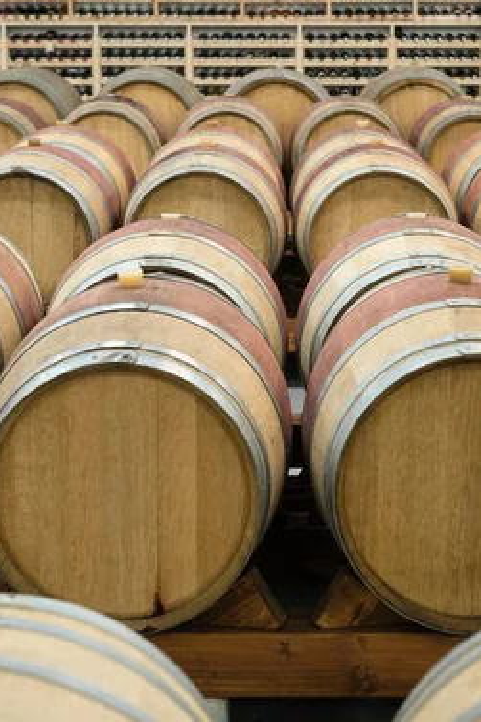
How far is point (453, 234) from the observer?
385 cm

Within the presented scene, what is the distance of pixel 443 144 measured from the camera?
7165 millimetres

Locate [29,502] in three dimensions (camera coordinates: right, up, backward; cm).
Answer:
(-45, -30, -300)

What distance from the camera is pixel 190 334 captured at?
3054 mm

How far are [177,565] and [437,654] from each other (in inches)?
24.6

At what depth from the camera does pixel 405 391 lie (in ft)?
9.47

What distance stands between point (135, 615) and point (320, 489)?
49 centimetres

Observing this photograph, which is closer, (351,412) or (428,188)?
(351,412)

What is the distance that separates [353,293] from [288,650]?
0.96 meters

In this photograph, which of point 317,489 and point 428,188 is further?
point 428,188

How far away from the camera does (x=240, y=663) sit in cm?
320

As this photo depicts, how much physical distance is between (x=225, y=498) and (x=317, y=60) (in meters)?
9.09

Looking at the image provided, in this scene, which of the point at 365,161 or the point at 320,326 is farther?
the point at 365,161

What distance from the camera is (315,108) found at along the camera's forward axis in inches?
292

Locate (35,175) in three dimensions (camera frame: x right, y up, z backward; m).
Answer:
(-0.77, 0.70, -5.32)

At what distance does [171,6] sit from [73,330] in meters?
10.5

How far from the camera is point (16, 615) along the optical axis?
1.72 m

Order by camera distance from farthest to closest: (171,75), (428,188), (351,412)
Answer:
1. (171,75)
2. (428,188)
3. (351,412)

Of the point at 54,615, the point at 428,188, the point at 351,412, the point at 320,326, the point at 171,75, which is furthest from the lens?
the point at 171,75

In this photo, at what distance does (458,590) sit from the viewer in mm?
2984

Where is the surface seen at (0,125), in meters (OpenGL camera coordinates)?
(-1.29, 1.27, -7.68)

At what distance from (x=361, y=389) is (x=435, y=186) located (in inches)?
88.0

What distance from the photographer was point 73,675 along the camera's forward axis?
63.1 inches
